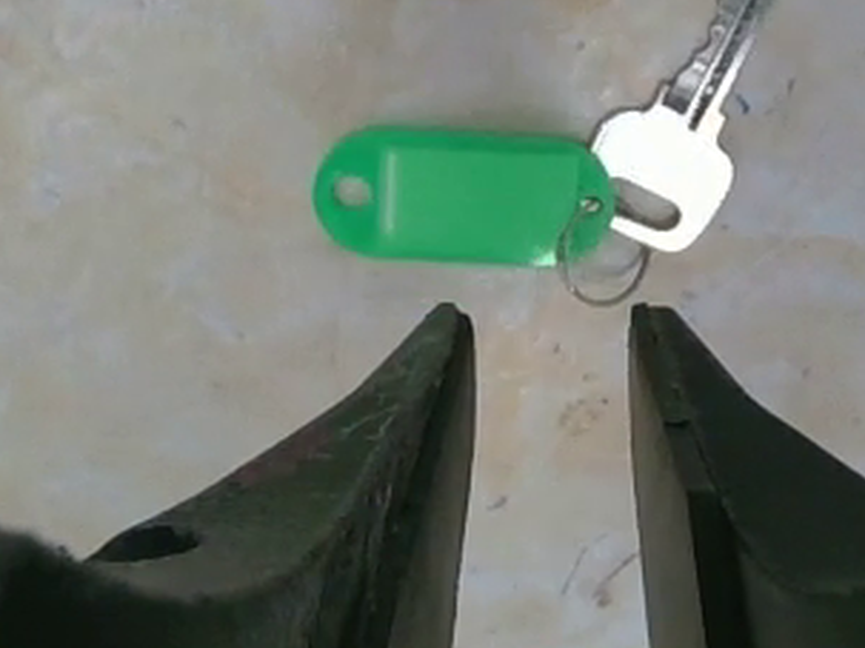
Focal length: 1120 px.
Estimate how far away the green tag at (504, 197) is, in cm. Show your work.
Physical size ≈ 4.8 cm
Opposite edges: (315, 189), (611, 203)
Size in pixels = √((611 − 315)² + (203 − 189)²) = 296 px
Depth = focal length × physical size ÷ size in pixels = 1120 × 4.8 ÷ 296 = 18.2 cm
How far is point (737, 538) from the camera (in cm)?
7.3
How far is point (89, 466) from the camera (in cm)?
18.9
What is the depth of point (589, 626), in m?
0.216
